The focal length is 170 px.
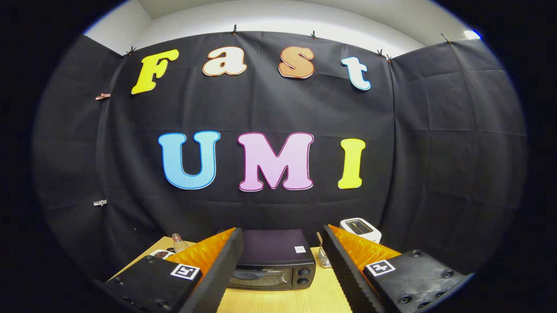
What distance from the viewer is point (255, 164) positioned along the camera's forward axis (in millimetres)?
773

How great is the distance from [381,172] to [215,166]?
88.3cm

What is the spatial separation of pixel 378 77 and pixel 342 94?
33.9cm

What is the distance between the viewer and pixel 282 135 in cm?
78.0

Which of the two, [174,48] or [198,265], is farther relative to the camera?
[174,48]

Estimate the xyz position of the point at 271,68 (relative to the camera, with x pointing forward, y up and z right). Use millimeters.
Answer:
(758, 519, -39)

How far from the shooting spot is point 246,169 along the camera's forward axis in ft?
2.525

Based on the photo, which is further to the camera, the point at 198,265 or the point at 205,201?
the point at 205,201

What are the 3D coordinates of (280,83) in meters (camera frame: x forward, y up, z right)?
(0.768, 0.415, 0.007)

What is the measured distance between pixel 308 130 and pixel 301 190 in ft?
1.087

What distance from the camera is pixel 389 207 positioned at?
2.695ft

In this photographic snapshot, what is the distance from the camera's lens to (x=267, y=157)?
2.549 feet

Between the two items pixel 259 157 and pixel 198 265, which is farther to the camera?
pixel 259 157

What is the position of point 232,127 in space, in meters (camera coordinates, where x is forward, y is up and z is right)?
(0.756, 0.156, -0.214)

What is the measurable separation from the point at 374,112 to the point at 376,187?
1.618 feet

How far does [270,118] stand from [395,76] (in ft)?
2.865

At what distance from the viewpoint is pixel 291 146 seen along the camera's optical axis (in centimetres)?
78.4

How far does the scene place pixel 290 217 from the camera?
0.798m

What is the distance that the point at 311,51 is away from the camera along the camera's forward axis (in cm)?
75.8

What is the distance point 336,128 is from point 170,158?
33.65 inches

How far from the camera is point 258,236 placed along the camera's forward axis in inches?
21.41
